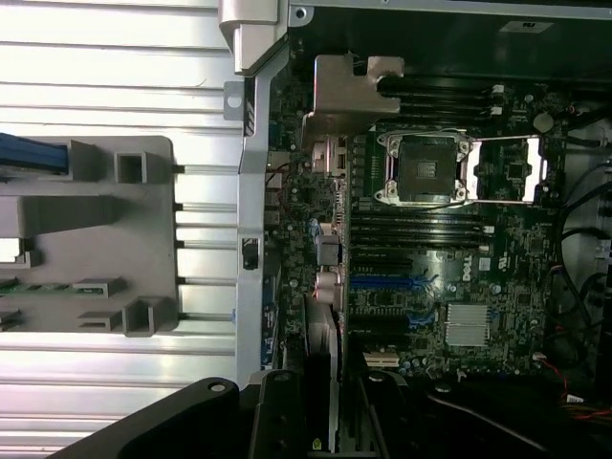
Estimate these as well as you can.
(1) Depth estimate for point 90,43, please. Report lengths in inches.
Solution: Roughly 15.0 in.
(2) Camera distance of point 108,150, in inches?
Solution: It's 15.3 in away.
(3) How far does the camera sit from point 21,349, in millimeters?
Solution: Approximately 415 mm.
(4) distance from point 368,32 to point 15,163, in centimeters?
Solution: 28.7 cm
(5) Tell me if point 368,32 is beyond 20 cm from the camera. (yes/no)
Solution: Yes
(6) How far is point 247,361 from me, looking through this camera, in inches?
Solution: Close to 9.5 in.
